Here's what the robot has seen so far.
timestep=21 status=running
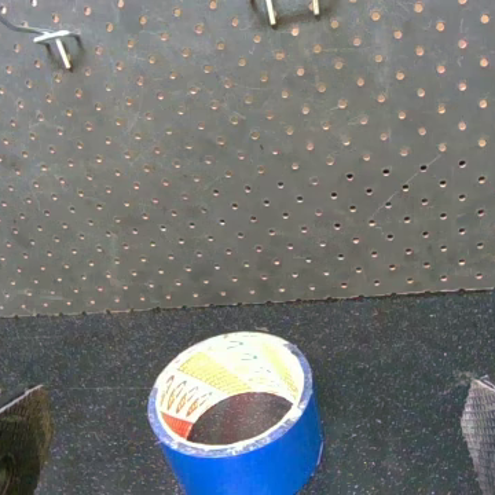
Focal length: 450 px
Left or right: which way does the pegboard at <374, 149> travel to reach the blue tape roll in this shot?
left
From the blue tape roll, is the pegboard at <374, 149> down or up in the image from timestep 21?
up
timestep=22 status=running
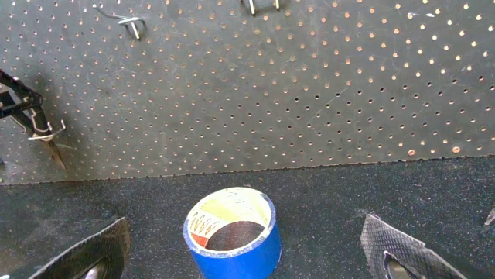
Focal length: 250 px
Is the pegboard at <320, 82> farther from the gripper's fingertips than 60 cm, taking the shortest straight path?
No.
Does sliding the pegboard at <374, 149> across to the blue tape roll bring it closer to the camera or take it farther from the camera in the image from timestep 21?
closer
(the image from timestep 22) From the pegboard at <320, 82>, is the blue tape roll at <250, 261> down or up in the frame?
down
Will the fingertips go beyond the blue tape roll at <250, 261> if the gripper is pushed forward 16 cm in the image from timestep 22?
Yes.
